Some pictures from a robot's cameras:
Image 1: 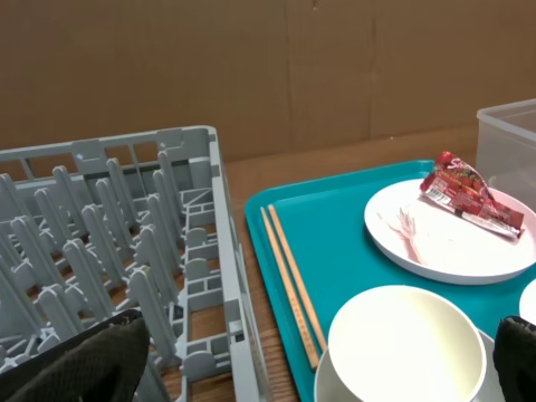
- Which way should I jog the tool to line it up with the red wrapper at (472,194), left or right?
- right
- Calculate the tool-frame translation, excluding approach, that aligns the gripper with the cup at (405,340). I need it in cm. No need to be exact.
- 4 cm to the right / 7 cm down
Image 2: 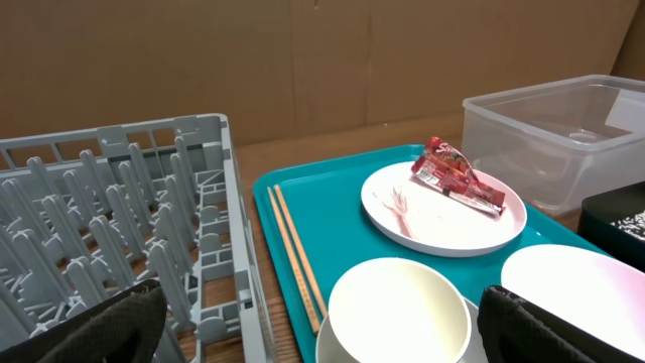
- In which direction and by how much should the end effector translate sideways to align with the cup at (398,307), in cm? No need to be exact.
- 4 cm to the right
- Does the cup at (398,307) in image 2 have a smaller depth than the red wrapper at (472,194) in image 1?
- yep
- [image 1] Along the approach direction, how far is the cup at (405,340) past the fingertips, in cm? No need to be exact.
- around 7 cm
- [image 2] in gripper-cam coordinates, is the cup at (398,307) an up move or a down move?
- down
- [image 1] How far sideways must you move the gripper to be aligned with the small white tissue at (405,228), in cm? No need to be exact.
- 9 cm to the right
